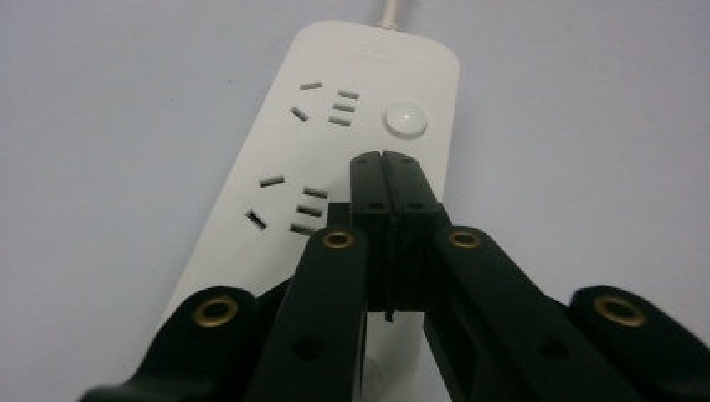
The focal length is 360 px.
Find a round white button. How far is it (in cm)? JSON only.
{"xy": [406, 118], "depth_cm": 13.2}
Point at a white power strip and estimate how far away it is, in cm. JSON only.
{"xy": [360, 97], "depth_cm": 13.7}
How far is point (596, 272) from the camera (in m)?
0.141
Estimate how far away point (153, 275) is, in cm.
13.3
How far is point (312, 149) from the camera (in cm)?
12.5
